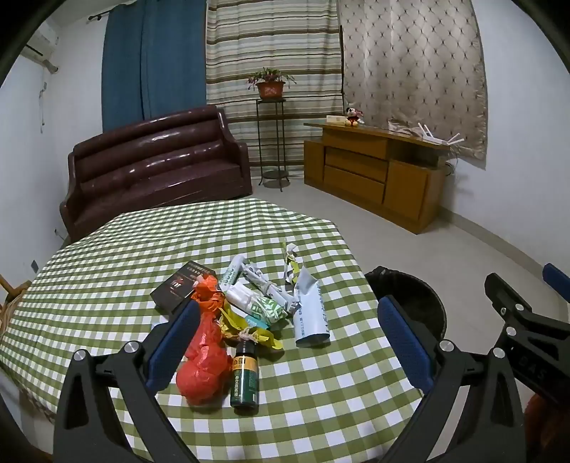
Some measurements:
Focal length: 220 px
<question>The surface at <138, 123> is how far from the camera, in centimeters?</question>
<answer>Estimated at 156.0 cm.</answer>
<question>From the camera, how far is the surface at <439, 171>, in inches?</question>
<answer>The depth is 46.3 in.</answer>
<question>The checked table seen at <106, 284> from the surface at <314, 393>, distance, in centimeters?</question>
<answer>35.9 cm or so.</answer>
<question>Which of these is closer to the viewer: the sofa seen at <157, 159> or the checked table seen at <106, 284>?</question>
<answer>It's the checked table.</answer>
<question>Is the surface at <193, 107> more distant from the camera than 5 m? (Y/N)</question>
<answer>N.</answer>
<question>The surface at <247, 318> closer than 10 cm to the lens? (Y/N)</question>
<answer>N.</answer>
